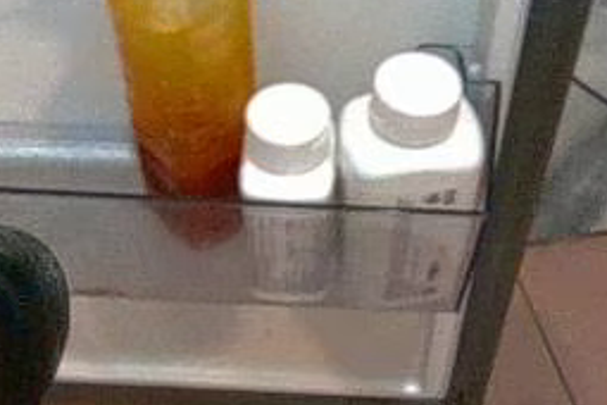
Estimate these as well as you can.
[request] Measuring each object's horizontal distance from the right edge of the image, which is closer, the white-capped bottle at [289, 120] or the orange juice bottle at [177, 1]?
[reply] the white-capped bottle
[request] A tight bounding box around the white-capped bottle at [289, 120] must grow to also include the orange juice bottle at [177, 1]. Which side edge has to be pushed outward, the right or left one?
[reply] left
